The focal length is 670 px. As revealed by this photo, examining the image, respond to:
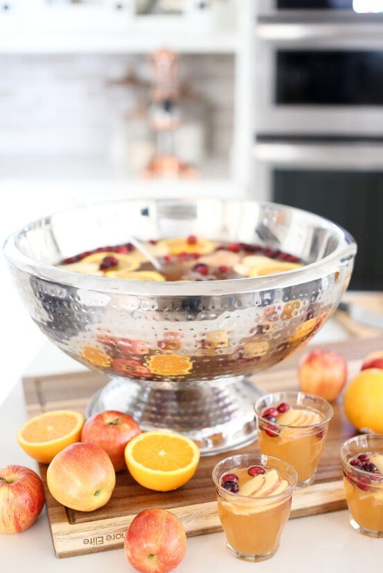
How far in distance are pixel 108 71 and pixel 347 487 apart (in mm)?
2679

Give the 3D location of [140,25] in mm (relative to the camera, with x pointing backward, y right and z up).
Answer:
(-2597, -193, 995)

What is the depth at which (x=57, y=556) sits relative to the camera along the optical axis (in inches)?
28.4

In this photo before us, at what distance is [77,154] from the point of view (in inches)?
124

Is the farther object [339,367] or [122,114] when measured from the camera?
[122,114]

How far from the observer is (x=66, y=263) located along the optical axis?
1.07 m

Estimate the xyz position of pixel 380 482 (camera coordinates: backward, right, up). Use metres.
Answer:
(-0.72, 0.21, -0.21)

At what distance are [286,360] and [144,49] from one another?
1.83 meters

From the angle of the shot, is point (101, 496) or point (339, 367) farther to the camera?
point (339, 367)

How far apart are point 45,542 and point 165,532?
0.15m

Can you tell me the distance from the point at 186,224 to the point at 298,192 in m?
1.26

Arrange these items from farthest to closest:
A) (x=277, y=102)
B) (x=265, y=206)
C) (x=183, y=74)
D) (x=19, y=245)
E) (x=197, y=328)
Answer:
1. (x=183, y=74)
2. (x=277, y=102)
3. (x=265, y=206)
4. (x=19, y=245)
5. (x=197, y=328)

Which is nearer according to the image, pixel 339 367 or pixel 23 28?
pixel 339 367

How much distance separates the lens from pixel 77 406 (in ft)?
3.35

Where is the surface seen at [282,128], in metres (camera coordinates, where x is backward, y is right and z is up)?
(-2.35, 0.32, 0.55)

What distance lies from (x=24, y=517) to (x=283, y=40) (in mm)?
1911

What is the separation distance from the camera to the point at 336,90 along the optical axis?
7.53ft

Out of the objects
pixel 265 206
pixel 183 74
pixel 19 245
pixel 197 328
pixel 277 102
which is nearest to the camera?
pixel 197 328

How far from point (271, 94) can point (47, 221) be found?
1467 mm

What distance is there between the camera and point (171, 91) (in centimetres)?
285

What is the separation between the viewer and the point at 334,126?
2.33 m

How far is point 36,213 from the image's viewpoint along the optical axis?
2.64m

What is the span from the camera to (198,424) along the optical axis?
890 mm
